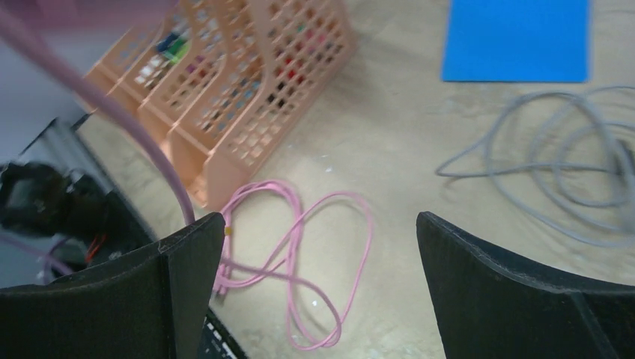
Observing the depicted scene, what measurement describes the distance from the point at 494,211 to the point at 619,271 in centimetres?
11.5

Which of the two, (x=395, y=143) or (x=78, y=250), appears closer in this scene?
(x=395, y=143)

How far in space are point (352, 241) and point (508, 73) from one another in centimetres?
28.0

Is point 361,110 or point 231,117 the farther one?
point 231,117

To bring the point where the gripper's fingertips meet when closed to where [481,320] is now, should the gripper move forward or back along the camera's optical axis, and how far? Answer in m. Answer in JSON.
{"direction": "back", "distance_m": 0.060}

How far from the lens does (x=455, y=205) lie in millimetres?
362

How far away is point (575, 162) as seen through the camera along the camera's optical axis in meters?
0.34

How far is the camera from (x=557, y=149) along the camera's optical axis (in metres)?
0.35

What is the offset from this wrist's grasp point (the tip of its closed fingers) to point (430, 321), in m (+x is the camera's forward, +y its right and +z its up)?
(0.179, 0.110, -0.124)

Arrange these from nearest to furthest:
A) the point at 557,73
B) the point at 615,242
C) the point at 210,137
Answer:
the point at 615,242, the point at 557,73, the point at 210,137

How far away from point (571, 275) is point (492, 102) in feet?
1.20

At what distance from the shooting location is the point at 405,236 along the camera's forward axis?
36.6cm

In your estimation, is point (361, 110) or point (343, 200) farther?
point (361, 110)

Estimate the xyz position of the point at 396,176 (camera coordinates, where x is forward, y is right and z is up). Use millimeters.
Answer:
(395, 88, 11)

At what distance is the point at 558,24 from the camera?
394 mm

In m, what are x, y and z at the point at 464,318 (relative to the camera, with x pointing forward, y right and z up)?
(0.100, 0.044, -0.042)

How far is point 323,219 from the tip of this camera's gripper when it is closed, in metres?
0.26

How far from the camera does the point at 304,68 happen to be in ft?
1.39

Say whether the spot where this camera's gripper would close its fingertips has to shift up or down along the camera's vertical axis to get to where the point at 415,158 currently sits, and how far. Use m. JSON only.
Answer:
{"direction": "up", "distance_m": 0.048}

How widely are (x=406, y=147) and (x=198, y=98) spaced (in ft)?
0.90

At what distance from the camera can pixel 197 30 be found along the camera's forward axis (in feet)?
1.49

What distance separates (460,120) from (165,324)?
15.27 inches

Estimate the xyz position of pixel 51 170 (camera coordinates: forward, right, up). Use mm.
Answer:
(415, -352, 18)

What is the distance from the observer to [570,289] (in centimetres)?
6.2

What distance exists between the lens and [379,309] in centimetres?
34.8

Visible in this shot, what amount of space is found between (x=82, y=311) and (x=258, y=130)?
383 millimetres

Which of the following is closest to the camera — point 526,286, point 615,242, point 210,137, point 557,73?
point 526,286
